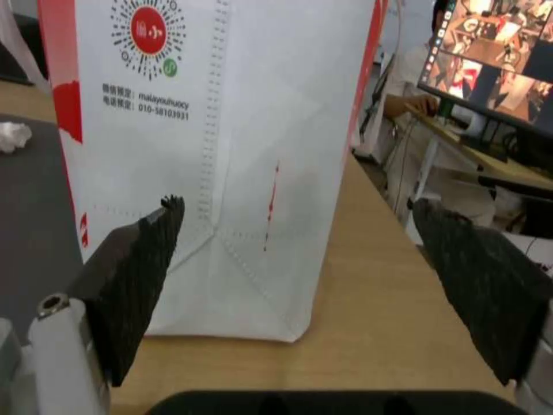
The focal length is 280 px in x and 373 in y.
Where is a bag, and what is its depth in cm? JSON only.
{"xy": [213, 102], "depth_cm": 19.4}
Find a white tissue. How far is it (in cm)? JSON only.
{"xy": [14, 134], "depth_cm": 41.1}
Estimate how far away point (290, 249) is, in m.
0.239
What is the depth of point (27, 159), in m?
0.413
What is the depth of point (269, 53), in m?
0.188
